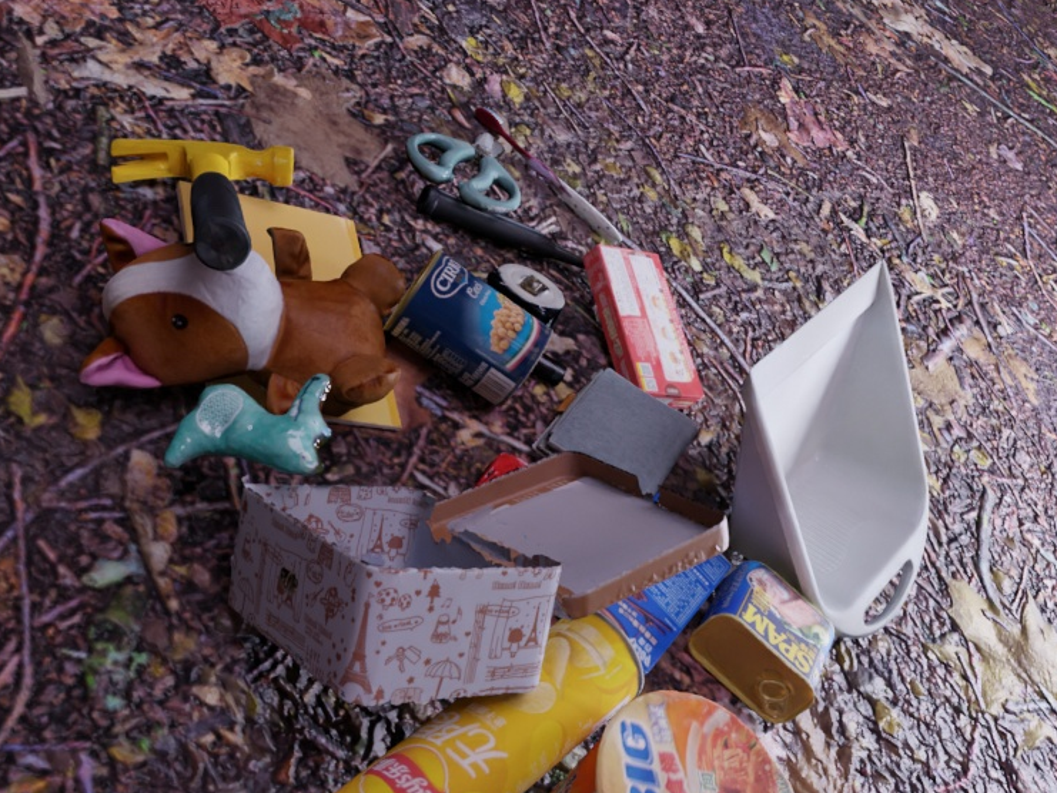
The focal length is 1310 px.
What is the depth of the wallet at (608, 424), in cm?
106.2
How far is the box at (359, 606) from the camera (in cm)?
80.5
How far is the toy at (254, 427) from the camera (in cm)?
79.8
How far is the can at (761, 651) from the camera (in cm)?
101.3
